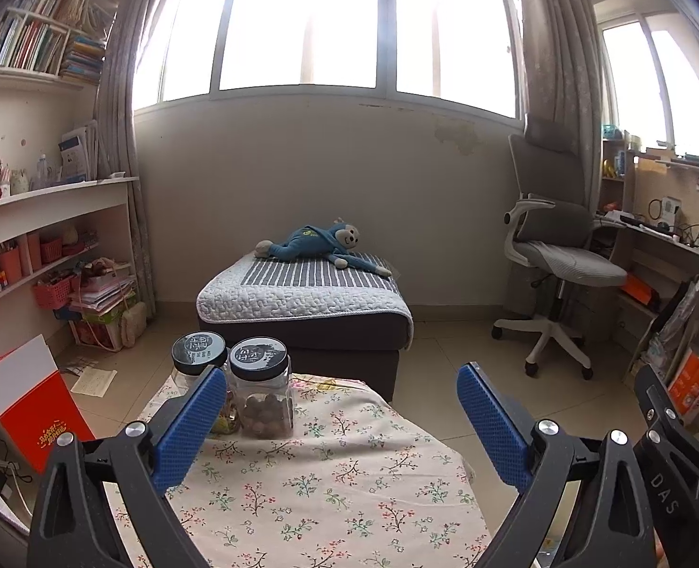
What depth does the camera see the blue plush monkey @ 320,246 at?
Approximately 99.7 centimeters

How far into the scene is the floral cloth @ 329,490, counting from the camera?
Approximately 35.3 centimeters

From the camera's point of view, which is nearer: point 239,253 or point 189,475?
Point 189,475

quick check: point 584,321 or point 239,402 closer to cam?
Point 239,402

Which is nearer to the camera, would you say: point 356,384 or point 486,176?
Point 356,384

Is point 353,232 nearer than 82 centimeters to the camera or not? Reply YES or NO.
NO

So how far is point 356,384 from point 486,176?
Approximately 117.9 centimeters

If you stretched a string from point 353,232 straight to the floral cloth @ 329,490, how long would it be?
Approximately 83.3 centimeters

